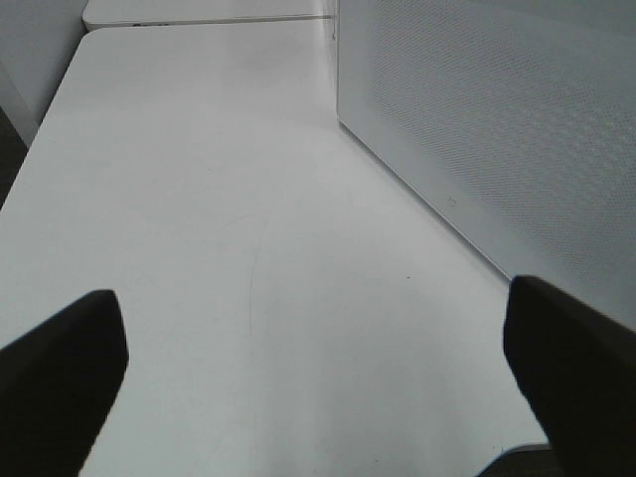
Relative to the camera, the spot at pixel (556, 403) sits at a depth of 10.2cm.
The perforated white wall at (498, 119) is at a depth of 34.2cm.
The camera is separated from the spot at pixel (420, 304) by 40.7cm.
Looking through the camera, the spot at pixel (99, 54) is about 65.4cm away.
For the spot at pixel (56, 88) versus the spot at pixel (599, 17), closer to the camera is the spot at pixel (599, 17).
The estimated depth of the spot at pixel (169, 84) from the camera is 60.9cm.
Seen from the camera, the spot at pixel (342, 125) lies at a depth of 55.2cm.
